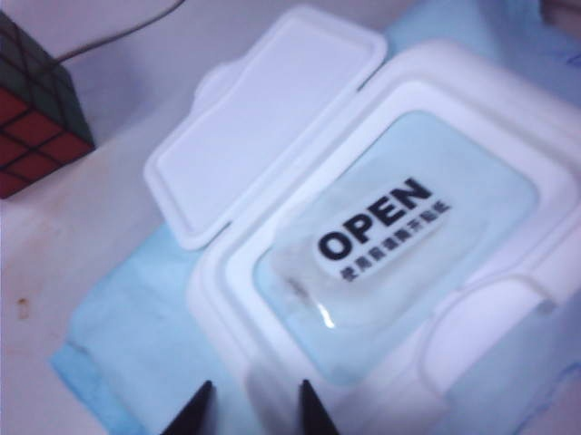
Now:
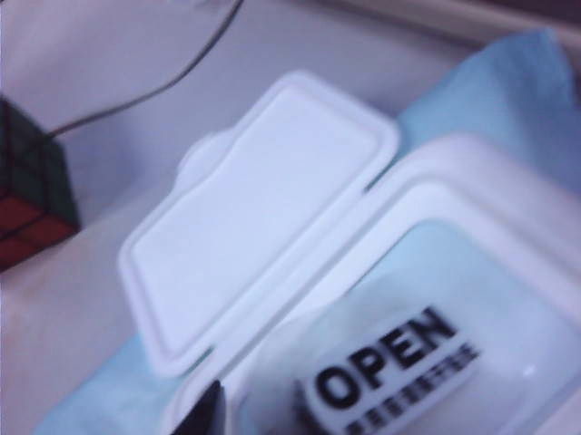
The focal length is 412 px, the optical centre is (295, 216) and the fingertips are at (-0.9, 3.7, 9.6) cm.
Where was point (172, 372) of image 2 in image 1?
[197, 244]
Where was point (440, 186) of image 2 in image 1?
[422, 82]
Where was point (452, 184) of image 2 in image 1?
[432, 79]
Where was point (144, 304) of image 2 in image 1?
[169, 200]
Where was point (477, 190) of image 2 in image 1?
[453, 83]
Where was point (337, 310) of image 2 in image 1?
[335, 187]
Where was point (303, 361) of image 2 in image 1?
[308, 230]
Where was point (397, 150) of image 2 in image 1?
[384, 57]
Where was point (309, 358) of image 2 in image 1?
[312, 228]
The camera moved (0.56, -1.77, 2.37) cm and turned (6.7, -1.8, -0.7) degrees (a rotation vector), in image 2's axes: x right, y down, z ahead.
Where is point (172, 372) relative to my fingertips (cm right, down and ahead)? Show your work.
Match in image 1: (197, 244)
Lens distortion: small
With the camera's turn undone = (197, 244) rotated by (-6.7, 1.8, 0.7) degrees = (209, 292)
Parallax in y = 292 - 372 = -80 px
Pixels from centre = 292 - 216 = 76 px
Depth = (focal length * move down - pixels from centre * move ahead) / parallax = (412 * (-1.77) - 76 * 2.37) / (-80) = (-729.24 - 180.12) / (-80) = -909.36 / (-80) = 11.4 cm
Right of the camera = (x - centre x) * depth / focal length = (172 - 295) * 11.4 / 412 = -3.4 cm
Down from the camera = (y - centre y) * depth / focal length = (372 - 216) * 11.4 / 412 = 4.3 cm
From the fingertips = (right, down, depth) - fingertips = (-3.4, 4.3, 11.4) - (-0.9, 3.7, 9.6) = (-2.5, 0.6, 1.8) cm
Between the fingers? maybe
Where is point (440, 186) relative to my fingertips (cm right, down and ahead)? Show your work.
Match in image 1: (422, 82)
Lens distortion: small
With the camera's turn undone = (422, 82) rotated by (-6.7, 1.8, 0.7) degrees = (434, 134)
Parallax in y = 134 - 186 = -52 px
Pixels from centre = 134 - 216 = -82 px
Depth = (focal length * move down - pixels from centre * move ahead) / parallax = (412 * (-1.77) - (-82) * 2.37) / (-52) = (-729.24 - (-194.34)) / (-52) = -534.9 / (-52) = 10.3 cm
Right of the camera = (x - centre x) * depth / focal length = (440 - 295) * 10.3 / 412 = 3.6 cm
Down from the camera = (y - centre y) * depth / focal length = (186 - 216) * 10.3 / 412 = -0.8 cm
From the fingertips = (right, down, depth) - fingertips = (3.6, -0.8, 10.3) - (-0.9, 3.7, 9.6) = (4.5, -4.5, 0.7) cm
Between the fingers? no
